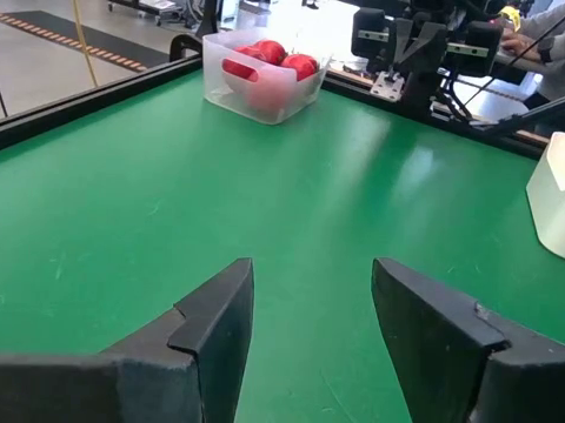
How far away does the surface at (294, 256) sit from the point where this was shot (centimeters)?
33 cm
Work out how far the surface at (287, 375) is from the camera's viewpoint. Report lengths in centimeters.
24 cm
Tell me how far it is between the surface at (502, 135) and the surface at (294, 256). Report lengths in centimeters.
53 cm
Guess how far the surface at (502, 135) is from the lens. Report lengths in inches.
26 in
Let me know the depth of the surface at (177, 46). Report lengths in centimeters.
68 cm
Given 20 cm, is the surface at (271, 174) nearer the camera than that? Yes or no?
no
